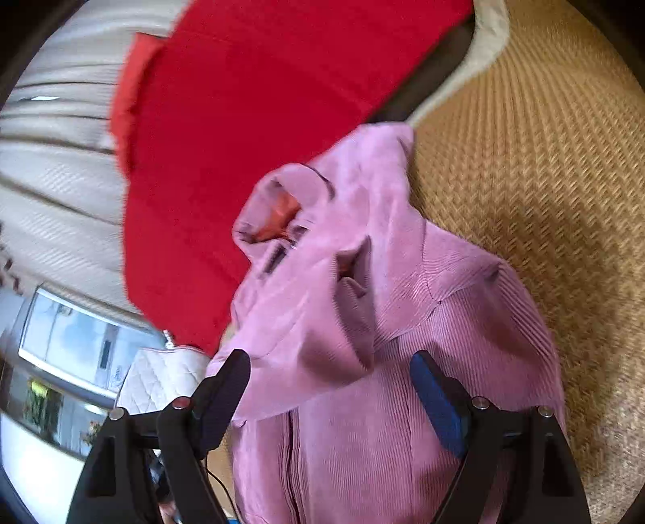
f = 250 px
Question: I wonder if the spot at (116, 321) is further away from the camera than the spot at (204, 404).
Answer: yes

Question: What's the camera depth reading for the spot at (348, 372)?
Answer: 0.13 meters

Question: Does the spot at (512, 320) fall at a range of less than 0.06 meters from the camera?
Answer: no

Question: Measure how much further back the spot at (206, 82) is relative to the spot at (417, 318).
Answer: 0.17 meters

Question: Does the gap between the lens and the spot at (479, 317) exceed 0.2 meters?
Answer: no

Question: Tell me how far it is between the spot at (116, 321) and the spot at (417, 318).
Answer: 1.60 meters

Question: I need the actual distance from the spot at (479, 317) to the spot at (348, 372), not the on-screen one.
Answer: 0.08 meters

